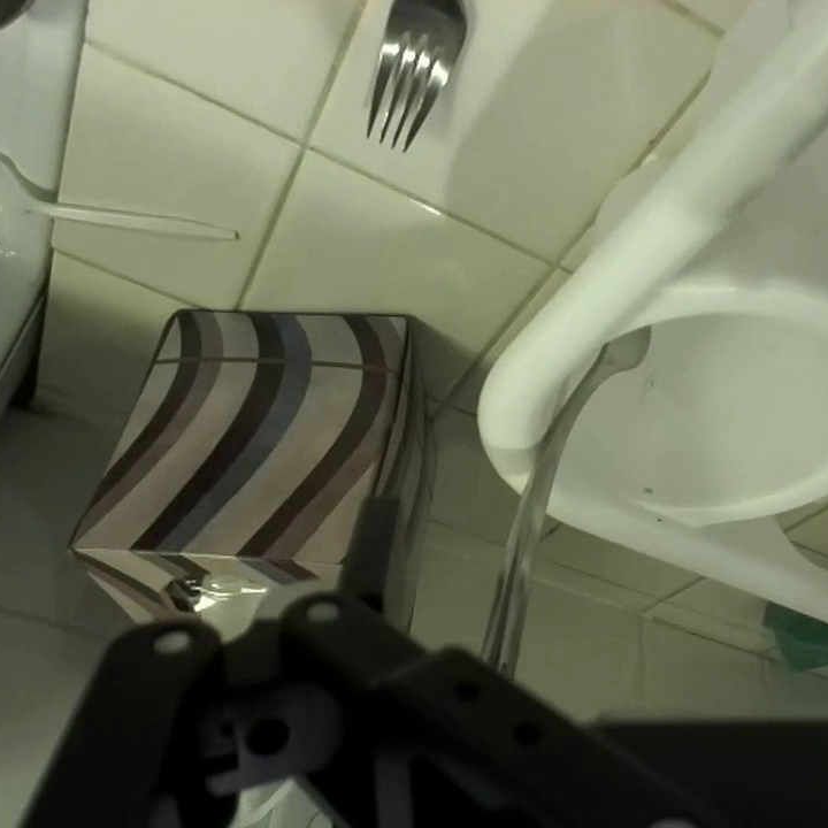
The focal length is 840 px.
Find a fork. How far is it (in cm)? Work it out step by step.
Location: (422, 41)
Edge pixels: (378, 61), (448, 80)
Apparent size = √((448 - 378)² + (80 - 61)²) = 73 px
Actual size ≈ 2.4 cm
Distance from the camera = focal length × actual size / apparent size = 840 × 2.4 / 73 = 27.6 cm
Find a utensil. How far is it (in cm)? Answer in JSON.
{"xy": [622, 360], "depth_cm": 29.4}
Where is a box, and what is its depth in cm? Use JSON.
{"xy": [265, 490], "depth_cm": 32.6}
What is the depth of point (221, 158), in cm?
32.8
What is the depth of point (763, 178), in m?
0.175
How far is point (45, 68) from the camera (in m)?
0.311
